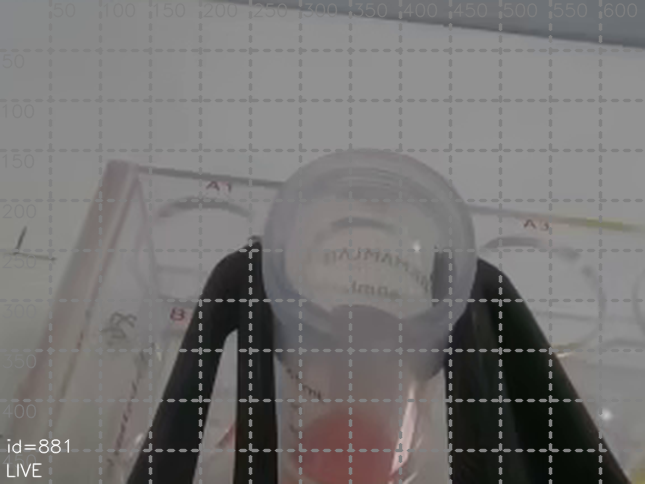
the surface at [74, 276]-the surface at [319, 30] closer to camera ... the surface at [74, 276]
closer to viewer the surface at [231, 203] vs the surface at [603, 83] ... the surface at [231, 203]
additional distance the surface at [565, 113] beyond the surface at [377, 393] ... 199 mm
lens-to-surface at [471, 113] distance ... 309 mm
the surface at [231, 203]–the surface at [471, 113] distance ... 110 mm
